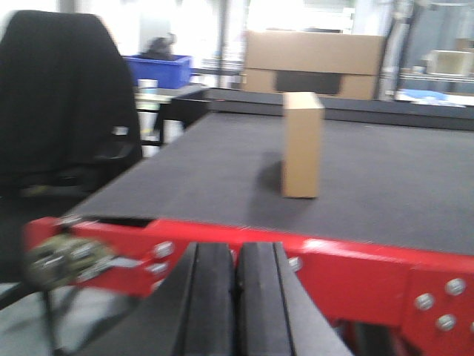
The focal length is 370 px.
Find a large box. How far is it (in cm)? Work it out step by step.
Position in the image: (304, 111)
Edge pixels: (284, 144), (321, 145)
Size in pixels = √((321 − 284)² + (145 − 144)²) = 37 px
Real size ≈ 5.4 cm
Distance = focal length × real size ÷ size in pixels = 370 × 5.4 ÷ 37 = 54.0 cm
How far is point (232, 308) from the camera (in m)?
0.084
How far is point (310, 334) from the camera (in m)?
0.072
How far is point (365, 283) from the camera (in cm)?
41.4
